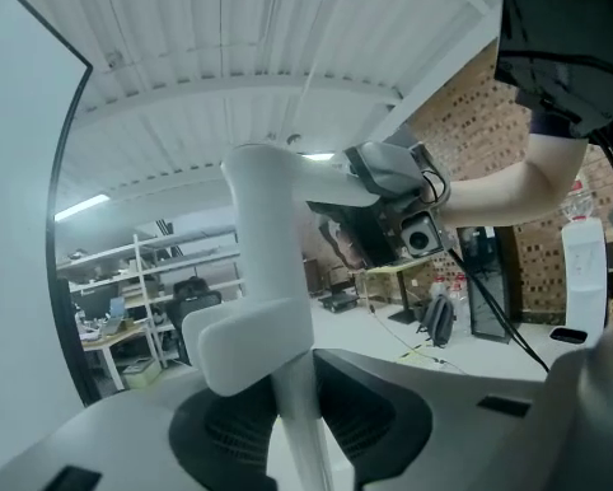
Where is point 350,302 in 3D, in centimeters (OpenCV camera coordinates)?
(83.4, 106.7, 351.7)

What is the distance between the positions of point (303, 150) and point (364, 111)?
1.198 meters

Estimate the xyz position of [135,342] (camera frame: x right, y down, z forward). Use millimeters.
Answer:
(-2519, 1447, 2046)

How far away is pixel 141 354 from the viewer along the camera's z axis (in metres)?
2.041

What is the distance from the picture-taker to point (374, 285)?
132.70 inches

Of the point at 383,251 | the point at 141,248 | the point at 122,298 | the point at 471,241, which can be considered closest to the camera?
the point at 383,251

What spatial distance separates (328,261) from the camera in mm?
5109

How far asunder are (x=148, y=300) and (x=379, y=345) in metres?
3.008

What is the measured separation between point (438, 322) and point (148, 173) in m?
4.181

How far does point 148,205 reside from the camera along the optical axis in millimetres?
2785

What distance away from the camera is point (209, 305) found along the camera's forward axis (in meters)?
1.565

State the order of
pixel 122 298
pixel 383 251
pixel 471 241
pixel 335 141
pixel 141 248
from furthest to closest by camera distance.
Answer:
pixel 335 141 → pixel 141 248 → pixel 122 298 → pixel 471 241 → pixel 383 251

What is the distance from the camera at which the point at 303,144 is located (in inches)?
117.48

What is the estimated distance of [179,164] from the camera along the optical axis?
247.9 centimetres

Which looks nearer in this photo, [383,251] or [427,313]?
[383,251]

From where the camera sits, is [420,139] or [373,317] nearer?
[420,139]

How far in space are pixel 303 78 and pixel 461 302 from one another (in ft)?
8.856

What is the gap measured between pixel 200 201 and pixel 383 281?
355.7cm

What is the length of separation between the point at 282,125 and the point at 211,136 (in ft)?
3.169

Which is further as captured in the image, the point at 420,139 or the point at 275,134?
the point at 275,134

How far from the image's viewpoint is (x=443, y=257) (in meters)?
2.087

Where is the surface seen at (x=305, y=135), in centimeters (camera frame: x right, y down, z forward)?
(0.5, -170.4, 275.4)

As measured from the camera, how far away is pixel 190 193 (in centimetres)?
304.7
